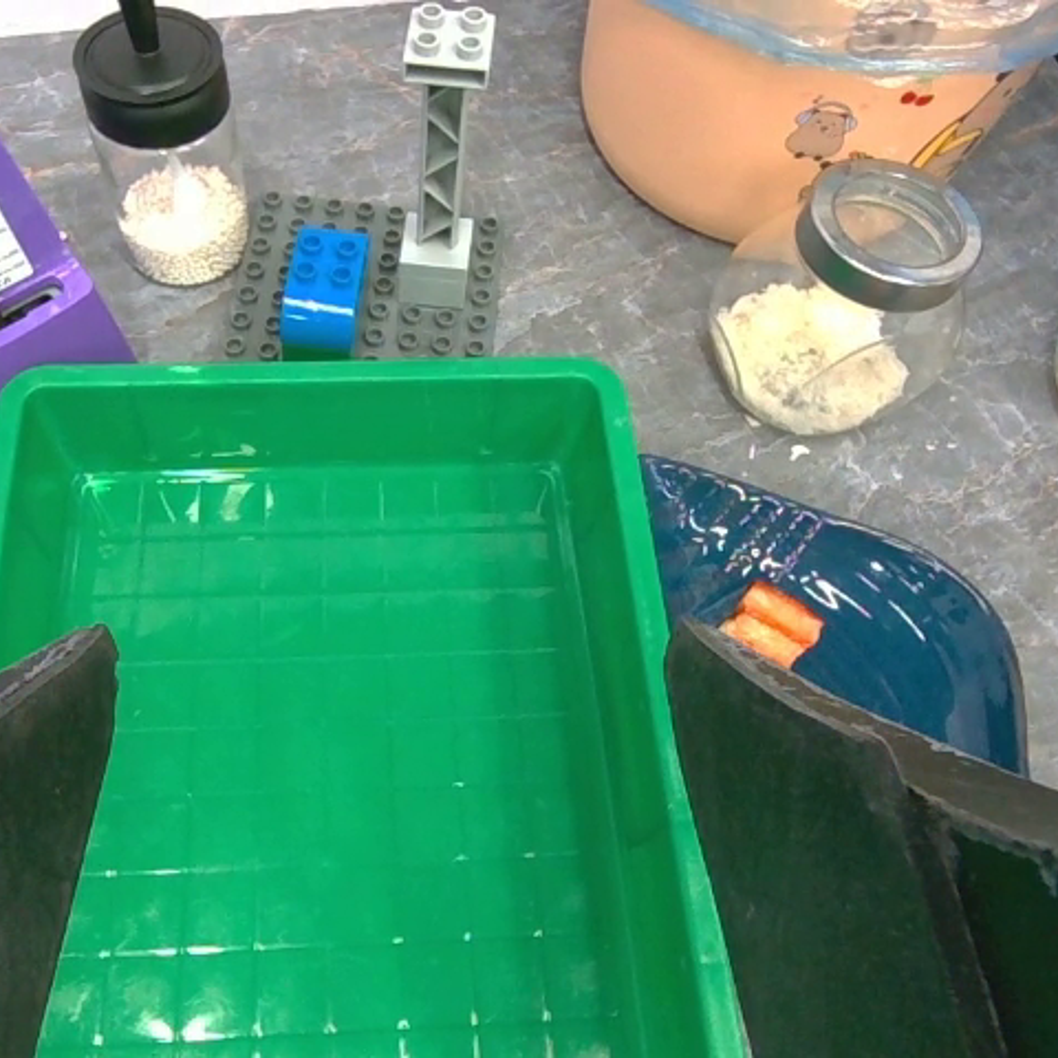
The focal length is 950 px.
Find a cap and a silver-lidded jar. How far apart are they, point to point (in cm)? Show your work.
Cap: at (887, 230), depth ~ 37.1 cm
Silver-lidded jar: at (840, 307), depth ~ 37.5 cm
Difference in the image plane ~ 3.4 cm
Depth difference = 37.5 - 37.1 = 0.4 cm
Straight-line distance = sqrt(difference in the image plane**2 + depth difference**2) = sqrt(3.4**2 + 0.4**2) = 3.4 cm
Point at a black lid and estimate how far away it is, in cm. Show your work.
Location: (153, 93)
Opposite edges: (83, 88), (223, 60)
Size in the image = sqrt((223 - 83)**2 + (88 - 60)**2) = 143 px
Actual size ~ 5.8 cm
Distance = focal length * actual size / size in the image = 950 * 5.8 / 143 = 38.5 cm
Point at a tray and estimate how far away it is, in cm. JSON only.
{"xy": [393, 880], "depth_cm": 34.7}
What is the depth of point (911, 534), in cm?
42.6
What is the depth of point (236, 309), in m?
0.460
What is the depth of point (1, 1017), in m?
0.104
